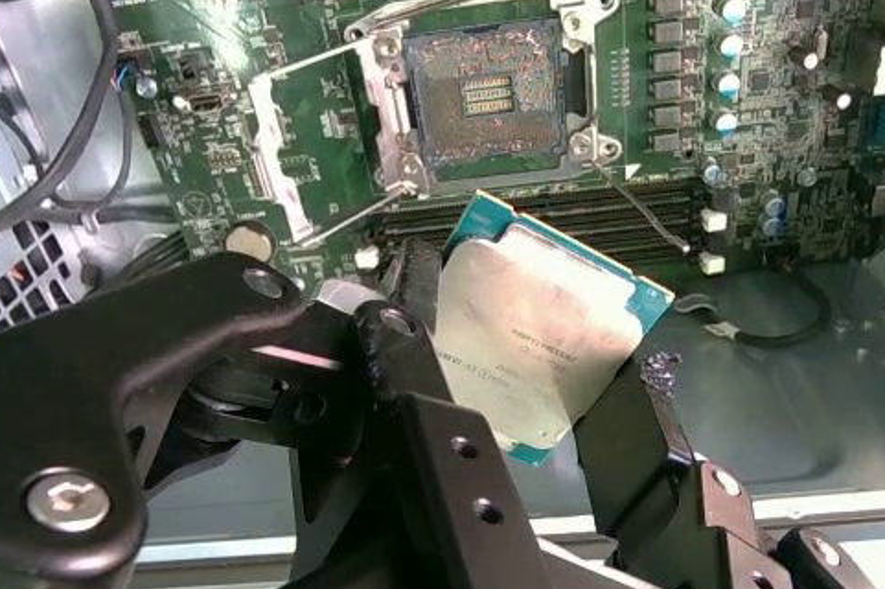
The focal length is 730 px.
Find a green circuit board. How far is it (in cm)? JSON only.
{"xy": [216, 11], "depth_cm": 27.2}
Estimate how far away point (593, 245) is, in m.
0.324
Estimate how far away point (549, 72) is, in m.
0.280
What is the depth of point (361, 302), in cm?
12.1
